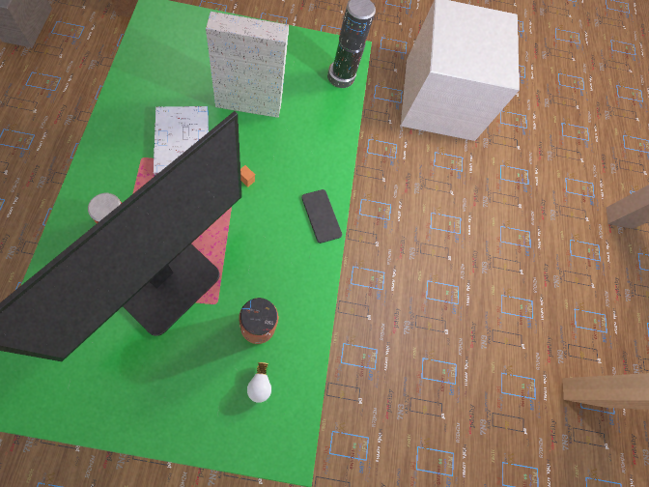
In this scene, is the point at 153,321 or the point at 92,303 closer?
the point at 92,303

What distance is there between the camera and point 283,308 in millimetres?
1033

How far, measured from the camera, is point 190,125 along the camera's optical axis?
45.12 inches

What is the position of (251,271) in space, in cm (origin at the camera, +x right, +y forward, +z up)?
(-18.5, 105.2, -6.9)

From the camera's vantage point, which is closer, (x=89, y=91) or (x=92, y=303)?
(x=92, y=303)

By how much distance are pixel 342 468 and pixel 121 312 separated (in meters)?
0.98

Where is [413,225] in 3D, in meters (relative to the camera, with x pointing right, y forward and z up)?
(0.384, 1.858, 0.078)

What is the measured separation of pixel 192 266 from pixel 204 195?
0.876ft

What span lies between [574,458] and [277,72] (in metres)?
1.70

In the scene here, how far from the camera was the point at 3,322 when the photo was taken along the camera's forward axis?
0.56 m

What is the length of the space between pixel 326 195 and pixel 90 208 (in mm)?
589

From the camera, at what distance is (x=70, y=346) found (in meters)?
0.80

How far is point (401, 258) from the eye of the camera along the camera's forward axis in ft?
5.89

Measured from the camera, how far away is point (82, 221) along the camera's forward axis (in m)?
1.02

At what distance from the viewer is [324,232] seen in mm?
1112

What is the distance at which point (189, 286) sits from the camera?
1003 millimetres

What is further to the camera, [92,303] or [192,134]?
[192,134]
